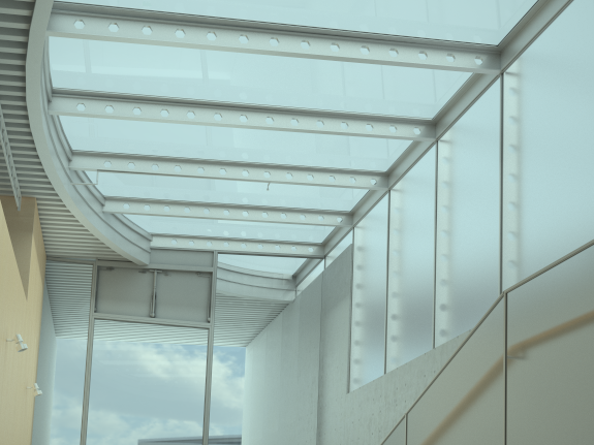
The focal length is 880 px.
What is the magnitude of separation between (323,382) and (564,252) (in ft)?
25.2

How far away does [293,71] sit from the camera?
32.2ft

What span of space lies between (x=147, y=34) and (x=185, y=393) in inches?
278

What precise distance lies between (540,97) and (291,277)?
300 inches

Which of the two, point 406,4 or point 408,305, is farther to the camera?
point 408,305

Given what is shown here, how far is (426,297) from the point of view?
10.6m

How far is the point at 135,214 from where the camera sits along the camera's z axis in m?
13.5

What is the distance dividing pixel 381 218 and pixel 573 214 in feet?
17.6

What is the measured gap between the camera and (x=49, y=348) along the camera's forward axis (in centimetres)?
1411

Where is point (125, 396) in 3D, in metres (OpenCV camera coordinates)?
(-2.82, 2.83, 14.13)

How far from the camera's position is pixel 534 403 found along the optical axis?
14.6ft

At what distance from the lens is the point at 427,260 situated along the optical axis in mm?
10767

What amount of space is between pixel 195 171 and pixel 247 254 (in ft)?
12.0

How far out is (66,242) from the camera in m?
13.9

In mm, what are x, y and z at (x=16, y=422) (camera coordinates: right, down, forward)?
(-3493, 2448, 10587)

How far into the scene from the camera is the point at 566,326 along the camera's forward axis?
14.0 ft

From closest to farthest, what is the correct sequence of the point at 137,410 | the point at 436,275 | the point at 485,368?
the point at 485,368
the point at 436,275
the point at 137,410

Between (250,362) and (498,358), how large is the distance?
1019cm

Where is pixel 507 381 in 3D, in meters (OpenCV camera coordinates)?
(1.16, 0.87, 4.78)

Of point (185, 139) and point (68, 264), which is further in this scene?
point (68, 264)

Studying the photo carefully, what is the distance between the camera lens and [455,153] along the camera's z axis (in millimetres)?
10399

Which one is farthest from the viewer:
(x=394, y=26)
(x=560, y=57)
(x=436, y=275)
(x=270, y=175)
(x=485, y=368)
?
(x=270, y=175)

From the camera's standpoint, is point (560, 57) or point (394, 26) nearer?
point (560, 57)
